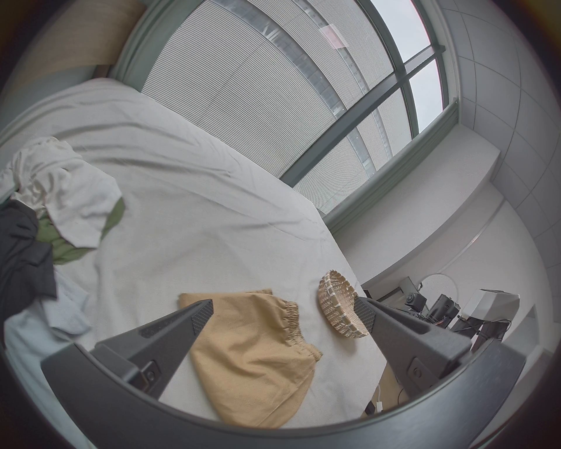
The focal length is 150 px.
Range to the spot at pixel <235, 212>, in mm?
487 mm.

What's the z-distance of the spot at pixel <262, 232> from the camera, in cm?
53.2 cm.

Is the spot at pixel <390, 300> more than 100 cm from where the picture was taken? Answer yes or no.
Yes.

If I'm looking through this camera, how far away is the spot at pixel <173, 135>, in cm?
48.9 cm.

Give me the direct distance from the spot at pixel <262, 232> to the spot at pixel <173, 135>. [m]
0.553 m.

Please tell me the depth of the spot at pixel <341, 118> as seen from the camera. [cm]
110.7 cm.

